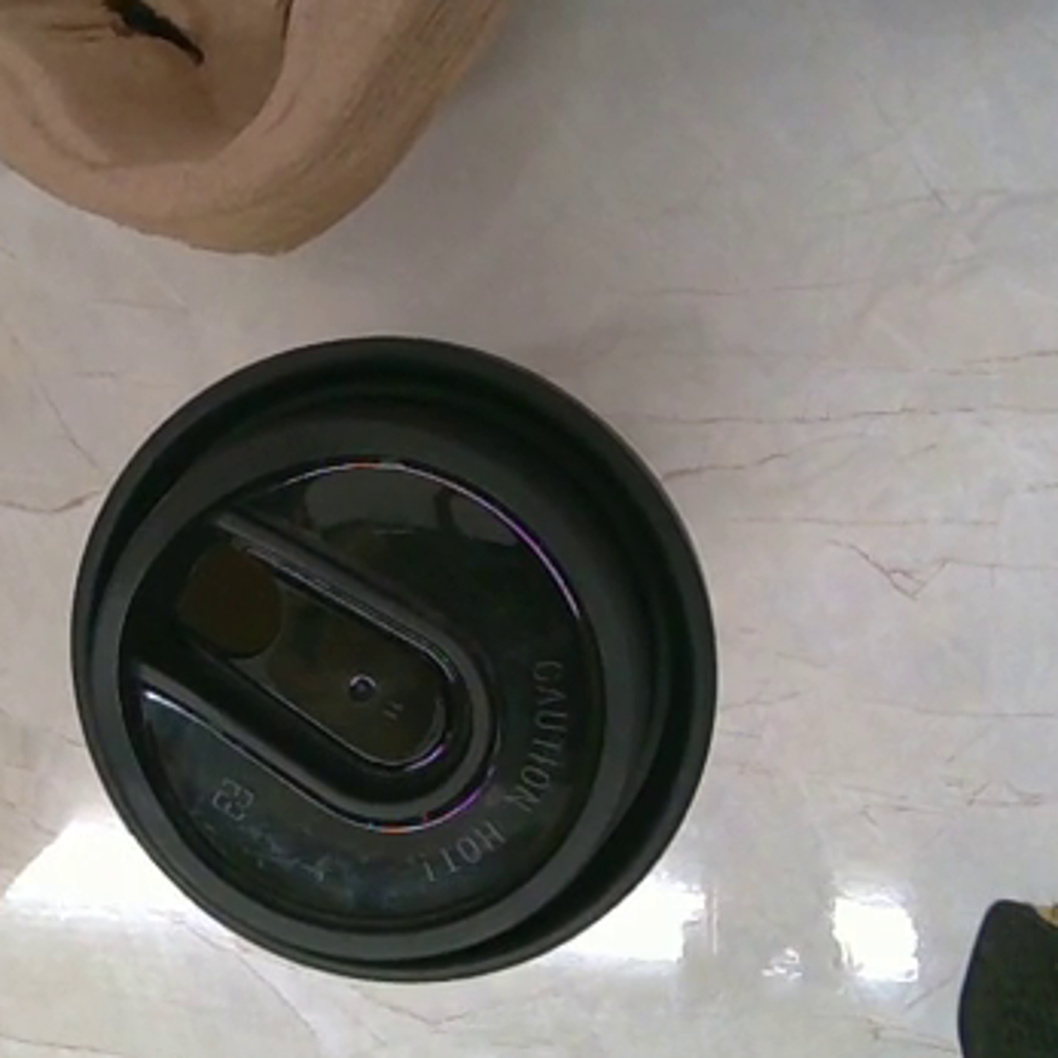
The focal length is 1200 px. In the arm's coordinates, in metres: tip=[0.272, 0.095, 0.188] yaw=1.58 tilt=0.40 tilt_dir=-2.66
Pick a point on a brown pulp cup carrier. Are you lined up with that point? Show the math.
Brown pulp cup carrier: at (196, 1)
Where the gripper would land: (461, 753)
Offset right in the image ≈ -0.055 m
Offset up in the image ≈ 0.118 m
Image right, in the arm's axes = (cos(yaw), sin(yaw)) = (cos(1.58), sin(1.58)) = (-0.009, 1.000)
Image up, in the arm's axes = (-sin(yaw), cos(yaw)) = (-1.000, -0.009)
Move = offset right · image right + offset up · image up = -0.055 · (-0.009, 1.000) + 0.118 · (-1.000, -0.009) = (-0.118, -0.056) m
Target = tip + move = (0.272, 0.095) + (-0.118, -0.056) = (0.154, 0.039) m
Length of the move = √((-0.118)² + (-0.056)²) = 0.131 m
Lined up (within 0.02 m)? 0.131 ≥ 0.02, so no
